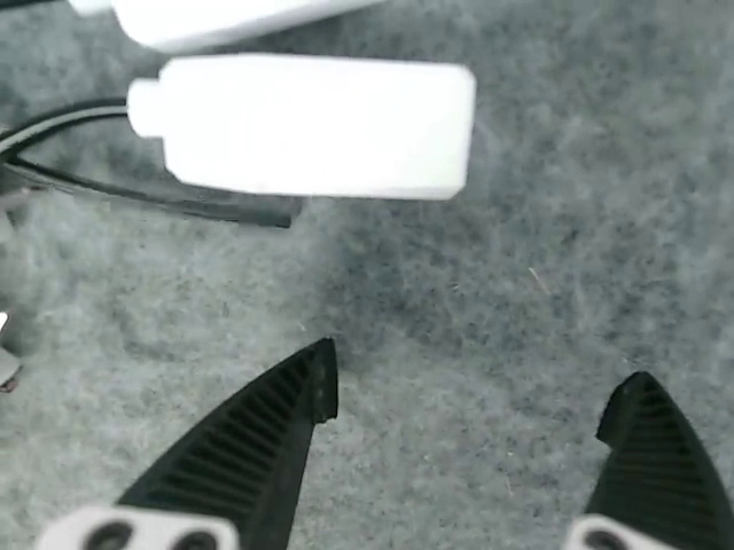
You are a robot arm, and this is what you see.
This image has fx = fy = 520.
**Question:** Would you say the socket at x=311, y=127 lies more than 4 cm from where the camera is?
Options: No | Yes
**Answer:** Yes

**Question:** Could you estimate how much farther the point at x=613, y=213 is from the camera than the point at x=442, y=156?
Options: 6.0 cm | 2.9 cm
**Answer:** 2.9 cm

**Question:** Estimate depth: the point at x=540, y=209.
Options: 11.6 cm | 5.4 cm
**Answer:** 11.6 cm

